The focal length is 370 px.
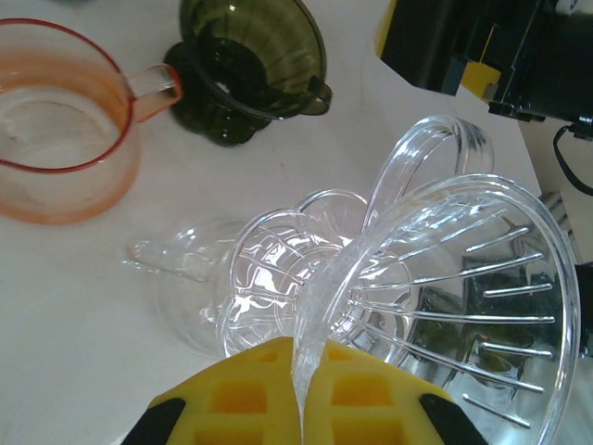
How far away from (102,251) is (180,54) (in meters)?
0.160

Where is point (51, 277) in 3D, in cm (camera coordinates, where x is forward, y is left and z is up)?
(23.1, 15.7, -3.5)

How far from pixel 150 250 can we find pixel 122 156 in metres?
0.071

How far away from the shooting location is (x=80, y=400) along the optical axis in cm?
23.1

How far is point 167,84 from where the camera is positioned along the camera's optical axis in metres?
0.215

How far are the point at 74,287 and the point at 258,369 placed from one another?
21.4cm

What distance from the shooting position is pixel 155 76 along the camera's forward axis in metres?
0.211

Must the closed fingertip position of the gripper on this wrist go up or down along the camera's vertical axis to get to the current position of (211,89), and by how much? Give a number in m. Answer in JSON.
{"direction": "up", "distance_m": 0.116}

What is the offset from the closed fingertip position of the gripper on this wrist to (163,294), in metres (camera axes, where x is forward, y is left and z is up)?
(0.172, 0.099, -0.018)

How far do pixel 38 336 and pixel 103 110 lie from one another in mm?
155

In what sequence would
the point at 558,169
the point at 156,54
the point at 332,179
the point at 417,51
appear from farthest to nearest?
the point at 558,169 → the point at 332,179 → the point at 156,54 → the point at 417,51

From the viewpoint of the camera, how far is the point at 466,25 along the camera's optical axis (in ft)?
0.648

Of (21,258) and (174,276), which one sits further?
(174,276)

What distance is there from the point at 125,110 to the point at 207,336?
0.570ft

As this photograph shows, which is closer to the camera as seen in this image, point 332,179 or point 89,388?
point 89,388

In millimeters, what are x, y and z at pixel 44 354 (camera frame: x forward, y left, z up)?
(225, 157, -82)

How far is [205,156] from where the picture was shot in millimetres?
295

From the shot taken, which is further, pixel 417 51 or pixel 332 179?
pixel 332 179

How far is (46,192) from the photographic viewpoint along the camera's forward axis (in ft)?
0.768

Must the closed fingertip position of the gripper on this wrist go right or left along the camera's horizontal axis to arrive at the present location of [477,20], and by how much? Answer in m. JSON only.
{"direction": "right", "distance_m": 0.095}

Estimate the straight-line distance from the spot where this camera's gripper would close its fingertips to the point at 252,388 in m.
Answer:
0.025

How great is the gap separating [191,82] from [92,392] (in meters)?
0.229

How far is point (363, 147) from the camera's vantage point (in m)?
0.389

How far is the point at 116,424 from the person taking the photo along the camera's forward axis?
0.240 metres

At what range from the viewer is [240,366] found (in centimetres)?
7.5

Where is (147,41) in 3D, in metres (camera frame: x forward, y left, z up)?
(0.281, 0.116, 0.141)

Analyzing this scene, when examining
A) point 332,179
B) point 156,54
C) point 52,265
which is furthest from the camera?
point 332,179
